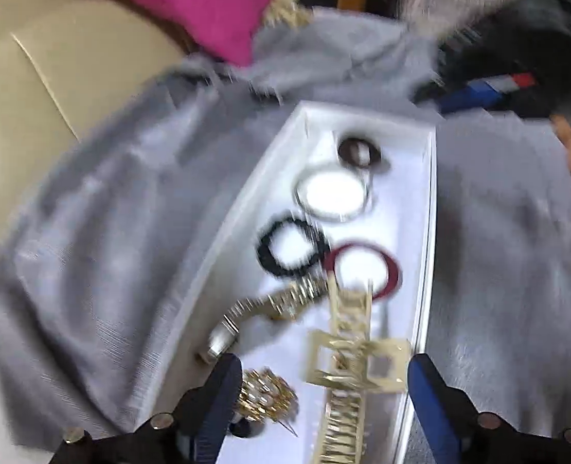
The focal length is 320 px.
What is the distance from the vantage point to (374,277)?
0.217 m

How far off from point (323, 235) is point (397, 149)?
0.138 metres

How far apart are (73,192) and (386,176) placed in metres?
0.320

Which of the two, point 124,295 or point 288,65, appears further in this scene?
point 288,65

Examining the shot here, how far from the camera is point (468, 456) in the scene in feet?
0.176

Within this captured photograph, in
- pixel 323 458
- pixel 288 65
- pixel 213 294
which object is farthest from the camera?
pixel 288 65

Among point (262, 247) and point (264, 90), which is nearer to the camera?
point (262, 247)

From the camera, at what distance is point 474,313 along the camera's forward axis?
7.82 inches

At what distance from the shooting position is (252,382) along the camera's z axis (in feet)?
0.569

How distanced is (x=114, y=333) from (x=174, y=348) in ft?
0.233

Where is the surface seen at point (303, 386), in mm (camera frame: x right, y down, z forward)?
(9, 92, 174)

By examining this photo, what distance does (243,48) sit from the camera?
40.8 centimetres

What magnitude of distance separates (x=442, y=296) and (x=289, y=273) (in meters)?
0.115

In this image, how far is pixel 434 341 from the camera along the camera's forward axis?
0.188 m

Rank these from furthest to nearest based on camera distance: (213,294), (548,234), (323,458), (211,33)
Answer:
1. (211,33)
2. (548,234)
3. (213,294)
4. (323,458)

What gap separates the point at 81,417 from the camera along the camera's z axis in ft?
0.532

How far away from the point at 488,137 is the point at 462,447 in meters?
0.485

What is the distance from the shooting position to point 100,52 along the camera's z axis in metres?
0.317

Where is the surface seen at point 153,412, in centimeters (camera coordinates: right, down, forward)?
(-7.7, 9.5, 14.3)

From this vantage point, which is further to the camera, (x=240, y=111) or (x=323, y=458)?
(x=240, y=111)

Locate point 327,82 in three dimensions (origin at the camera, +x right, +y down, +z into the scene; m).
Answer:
(0.061, -0.246, 0.473)

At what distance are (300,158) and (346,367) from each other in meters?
0.198

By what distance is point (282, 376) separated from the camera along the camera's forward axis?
0.179 meters
